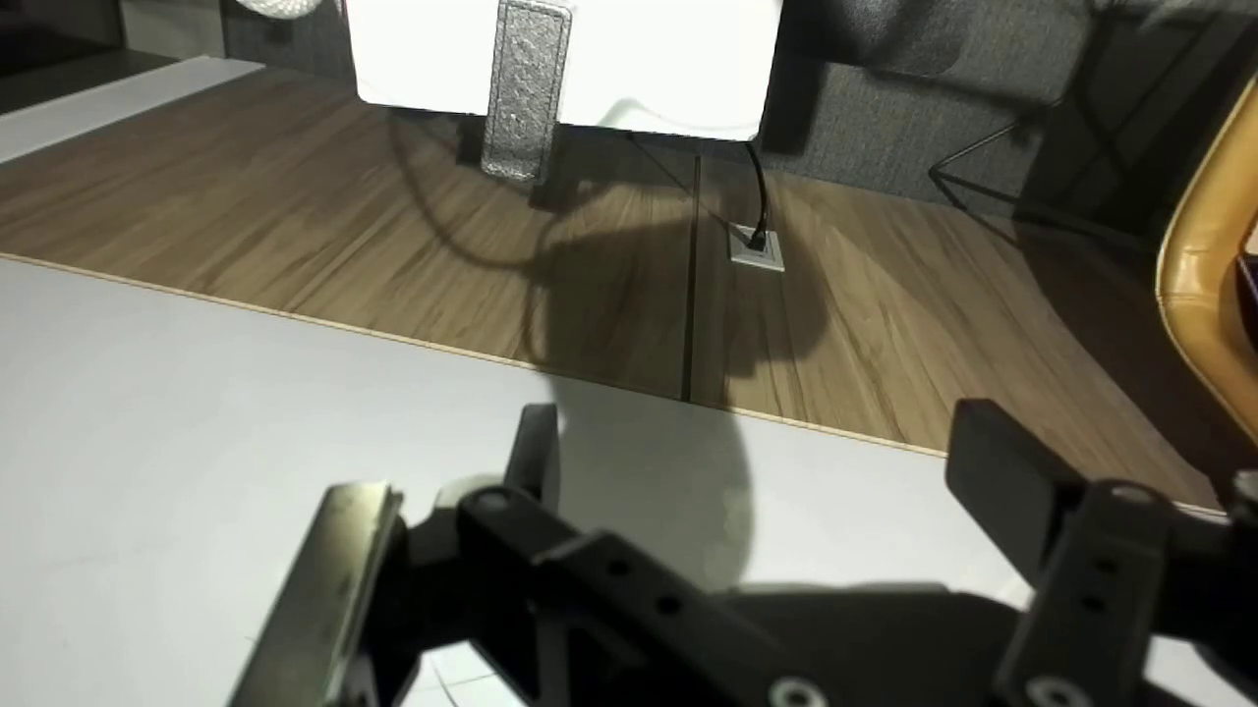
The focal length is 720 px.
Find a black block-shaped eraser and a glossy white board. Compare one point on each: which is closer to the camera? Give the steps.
Black block-shaped eraser: pixel (529, 92), depth ≈ 52.3 cm
Glossy white board: pixel (197, 392), depth ≈ 64.8 cm
Depths: 52.3 < 64.8
Closer to the camera: black block-shaped eraser
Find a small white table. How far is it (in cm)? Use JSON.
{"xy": [669, 58], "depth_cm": 49.8}
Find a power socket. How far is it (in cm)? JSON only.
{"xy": [757, 247], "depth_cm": 108.9}
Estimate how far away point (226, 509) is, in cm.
54.7
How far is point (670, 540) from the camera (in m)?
0.59
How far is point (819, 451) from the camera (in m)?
0.71
